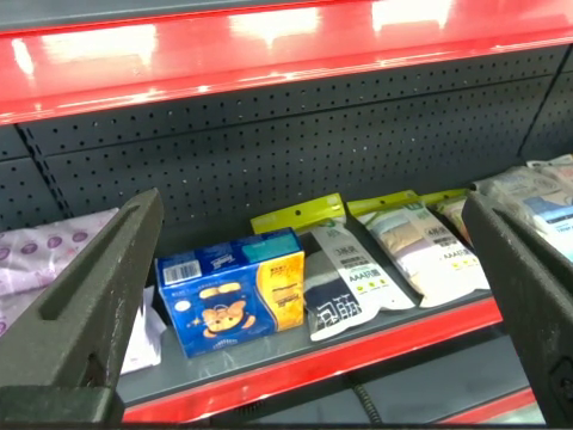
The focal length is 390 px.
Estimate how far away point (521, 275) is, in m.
0.099
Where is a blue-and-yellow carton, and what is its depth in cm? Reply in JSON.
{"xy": [233, 293], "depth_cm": 44.1}
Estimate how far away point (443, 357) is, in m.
0.930
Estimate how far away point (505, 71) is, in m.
0.676
